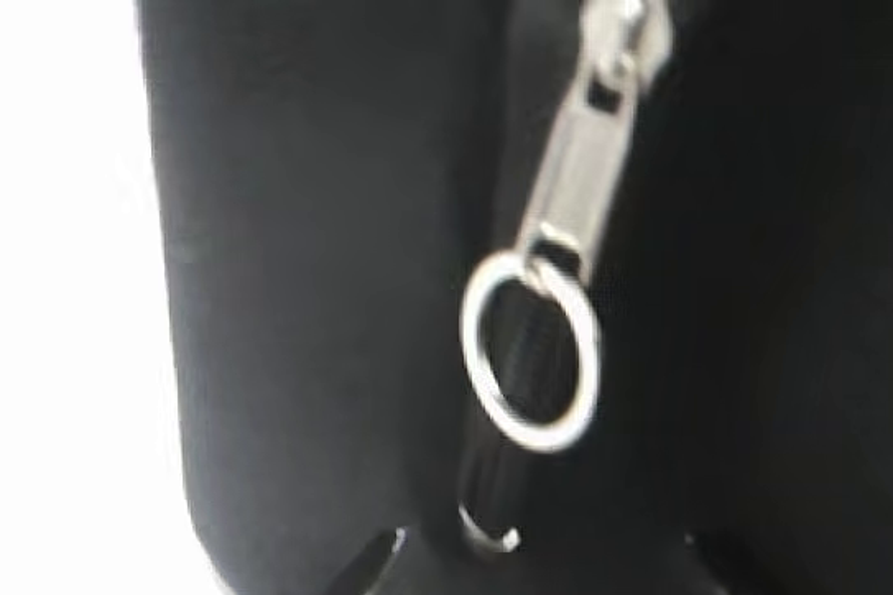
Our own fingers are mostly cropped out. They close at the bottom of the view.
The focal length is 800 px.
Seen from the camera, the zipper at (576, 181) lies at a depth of 9.7 centimetres.
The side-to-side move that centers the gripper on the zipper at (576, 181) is 0.3 centimetres to the right.
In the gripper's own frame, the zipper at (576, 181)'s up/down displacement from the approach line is 6.0 centimetres up.
